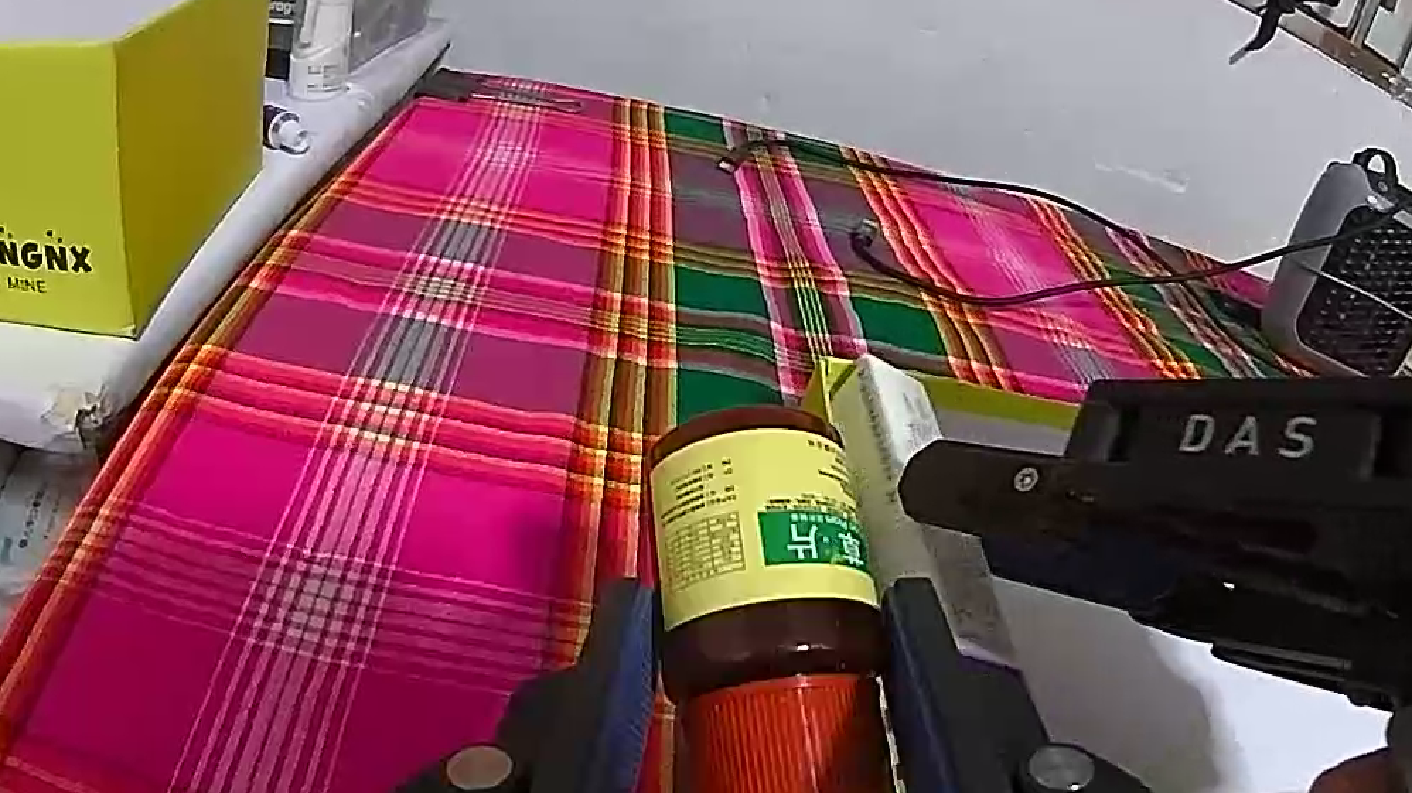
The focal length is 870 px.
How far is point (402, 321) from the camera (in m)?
0.269
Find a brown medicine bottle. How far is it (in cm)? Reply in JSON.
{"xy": [774, 642], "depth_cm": 10.4}
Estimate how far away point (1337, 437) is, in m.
0.090
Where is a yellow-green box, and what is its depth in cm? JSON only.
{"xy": [89, 137], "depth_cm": 18.5}
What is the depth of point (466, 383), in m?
0.254
